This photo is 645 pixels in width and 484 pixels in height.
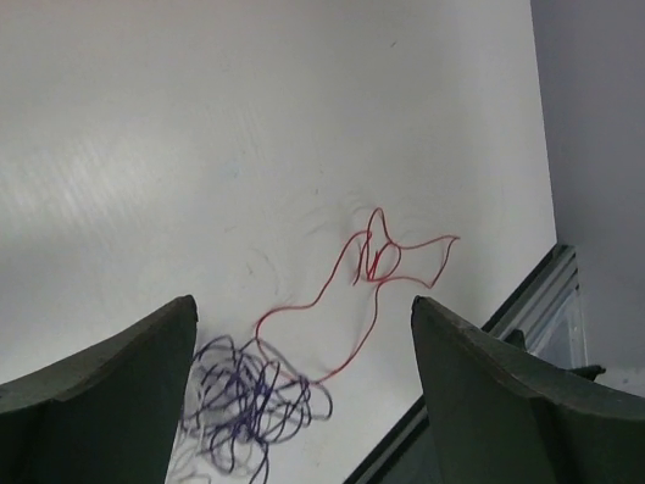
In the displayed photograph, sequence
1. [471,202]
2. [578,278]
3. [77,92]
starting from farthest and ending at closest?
1. [578,278]
2. [471,202]
3. [77,92]

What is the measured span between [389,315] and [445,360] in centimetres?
35.6

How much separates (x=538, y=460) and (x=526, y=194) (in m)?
0.631

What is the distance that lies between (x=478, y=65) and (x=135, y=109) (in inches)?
15.62

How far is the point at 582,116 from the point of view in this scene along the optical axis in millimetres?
671

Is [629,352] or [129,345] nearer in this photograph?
[129,345]

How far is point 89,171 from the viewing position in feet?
0.874

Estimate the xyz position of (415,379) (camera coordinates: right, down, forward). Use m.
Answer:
(0.097, 0.145, 0.504)

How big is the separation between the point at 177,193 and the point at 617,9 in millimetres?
589

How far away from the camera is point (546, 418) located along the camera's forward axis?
6.5cm

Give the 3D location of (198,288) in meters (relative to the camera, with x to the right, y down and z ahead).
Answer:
(-0.084, 0.031, 0.319)

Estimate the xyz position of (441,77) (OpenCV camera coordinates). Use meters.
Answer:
(0.121, -0.166, 0.489)

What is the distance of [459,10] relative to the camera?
501 millimetres

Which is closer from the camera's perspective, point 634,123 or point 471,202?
point 471,202

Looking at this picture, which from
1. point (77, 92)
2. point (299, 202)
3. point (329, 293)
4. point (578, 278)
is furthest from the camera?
point (578, 278)

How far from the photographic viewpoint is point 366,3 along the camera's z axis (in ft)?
1.334

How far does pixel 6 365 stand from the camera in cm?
24.4

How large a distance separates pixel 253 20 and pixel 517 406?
324 millimetres

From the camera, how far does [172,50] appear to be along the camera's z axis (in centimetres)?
29.4

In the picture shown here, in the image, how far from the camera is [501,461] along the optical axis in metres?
0.080

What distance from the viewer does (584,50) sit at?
0.631m

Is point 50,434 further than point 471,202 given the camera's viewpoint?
No

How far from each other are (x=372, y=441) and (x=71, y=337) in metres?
0.310
